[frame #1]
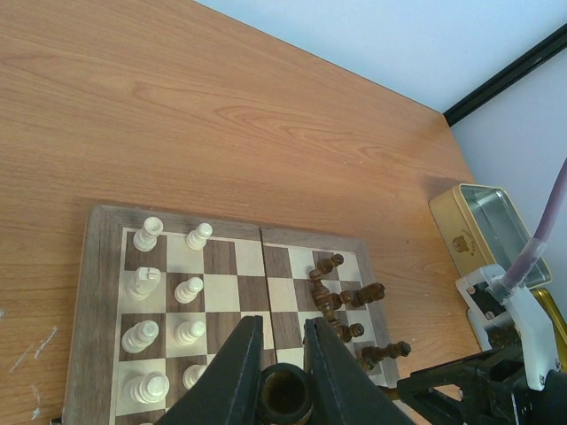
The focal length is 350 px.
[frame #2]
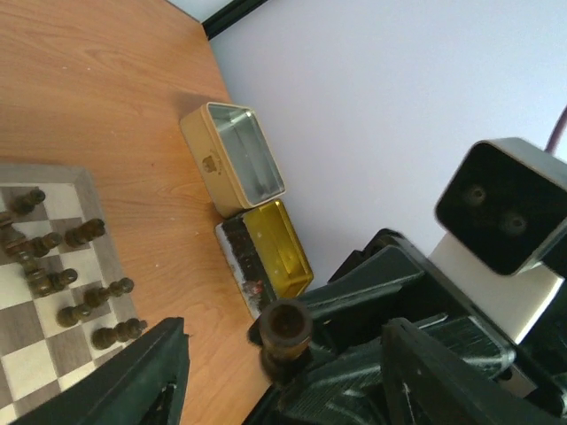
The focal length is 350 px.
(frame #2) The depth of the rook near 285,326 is 8.9 cm.
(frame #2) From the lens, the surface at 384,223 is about 72.9 cm away.
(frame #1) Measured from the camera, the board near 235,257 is 30.1 cm away.
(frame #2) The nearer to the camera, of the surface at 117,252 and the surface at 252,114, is the surface at 117,252.
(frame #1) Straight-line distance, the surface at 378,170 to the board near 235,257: 32.6 cm.
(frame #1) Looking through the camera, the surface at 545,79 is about 71.2 cm away.
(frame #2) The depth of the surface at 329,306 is 11.4 cm.
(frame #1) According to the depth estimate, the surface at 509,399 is 19.8 cm from the camera.
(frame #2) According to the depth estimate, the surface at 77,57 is 41.5 cm from the camera.
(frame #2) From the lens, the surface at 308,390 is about 9.7 cm away.
